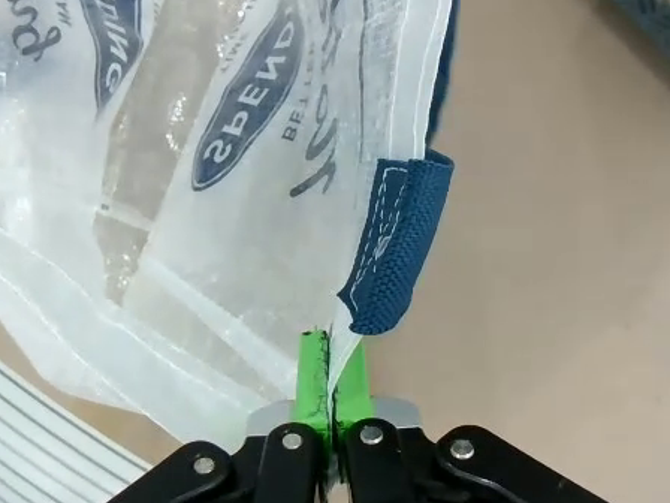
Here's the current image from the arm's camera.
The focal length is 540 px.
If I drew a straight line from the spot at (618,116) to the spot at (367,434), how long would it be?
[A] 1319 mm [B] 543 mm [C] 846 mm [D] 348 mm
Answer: [D] 348 mm
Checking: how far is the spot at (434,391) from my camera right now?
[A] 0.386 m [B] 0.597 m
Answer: [A] 0.386 m
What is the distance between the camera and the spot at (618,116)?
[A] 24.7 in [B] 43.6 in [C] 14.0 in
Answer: [C] 14.0 in
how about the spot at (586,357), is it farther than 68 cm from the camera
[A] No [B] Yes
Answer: [A] No
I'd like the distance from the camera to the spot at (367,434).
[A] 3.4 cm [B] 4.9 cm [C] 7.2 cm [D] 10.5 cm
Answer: [D] 10.5 cm
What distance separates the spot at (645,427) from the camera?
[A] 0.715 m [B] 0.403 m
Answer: [B] 0.403 m
